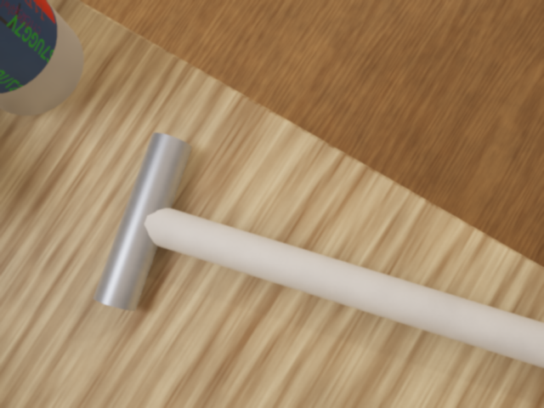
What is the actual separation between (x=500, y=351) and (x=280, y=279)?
0.133 metres

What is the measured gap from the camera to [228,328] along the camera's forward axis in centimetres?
33.7

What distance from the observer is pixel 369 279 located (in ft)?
1.027

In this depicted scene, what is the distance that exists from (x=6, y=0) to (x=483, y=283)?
12.50 inches

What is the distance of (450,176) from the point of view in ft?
3.636

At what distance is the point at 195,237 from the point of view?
1.060 feet

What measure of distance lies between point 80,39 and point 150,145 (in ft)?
0.354

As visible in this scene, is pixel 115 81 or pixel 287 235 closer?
pixel 287 235

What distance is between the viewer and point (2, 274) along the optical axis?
13.94 inches

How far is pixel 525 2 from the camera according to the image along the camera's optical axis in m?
1.163

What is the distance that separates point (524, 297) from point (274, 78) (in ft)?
3.024

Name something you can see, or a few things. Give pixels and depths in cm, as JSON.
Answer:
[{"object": "hammer", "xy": [288, 266], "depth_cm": 31.6}]

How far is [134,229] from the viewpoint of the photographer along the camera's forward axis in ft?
1.068

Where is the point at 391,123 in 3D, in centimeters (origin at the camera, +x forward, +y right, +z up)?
(113.7, 25.5, 17.1)

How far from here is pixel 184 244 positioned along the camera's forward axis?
0.325 m

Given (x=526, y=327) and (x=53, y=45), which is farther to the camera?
(x=53, y=45)

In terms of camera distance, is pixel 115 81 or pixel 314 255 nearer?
pixel 314 255

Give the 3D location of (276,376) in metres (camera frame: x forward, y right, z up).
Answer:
(0.330, 0.003, -0.107)
